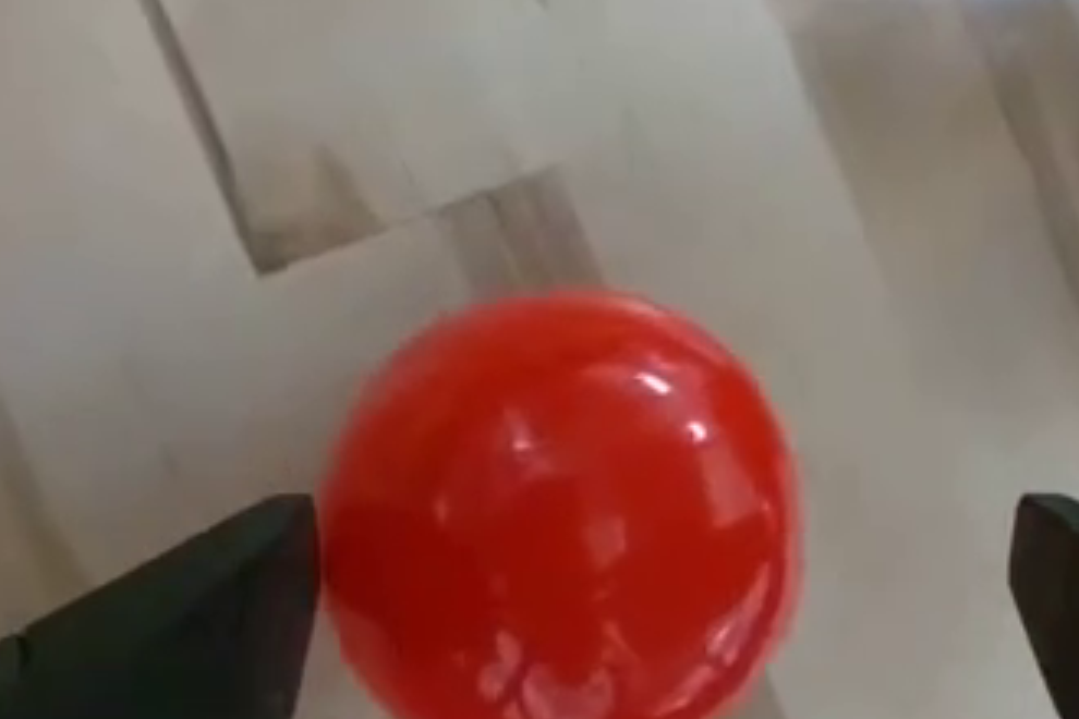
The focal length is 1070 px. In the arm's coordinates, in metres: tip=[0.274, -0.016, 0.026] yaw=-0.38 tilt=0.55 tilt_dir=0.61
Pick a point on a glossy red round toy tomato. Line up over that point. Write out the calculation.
Glossy red round toy tomato: at (560, 534)
Spot straight below the gripper: (685, 538)
Error right in the picture ≈ -0.013 m
Error up in the picture ≈ 0.000 m
Picture right, in the arm's axes = (cos(yaw), sin(yaw)) = (cos(-0.38), sin(-0.38)) = (0.929, -0.371)
Picture up, in the arm's axes = (-sin(yaw), cos(yaw)) = (0.371, 0.929)
Move = error right × picture right + error up × picture up = -0.013 × (0.929, -0.371) + 0.000 × (0.371, 0.929) = (-0.012, 0.005) m
Goal = tip + move = (0.274, -0.016) + (-0.012, 0.005) = (0.262, -0.011) m
Distance to move = √((-0.012)² + 0.005²) = 0.013 m
Lined up before moving (within 0.02 m)? 0.013 < 0.02, so yes
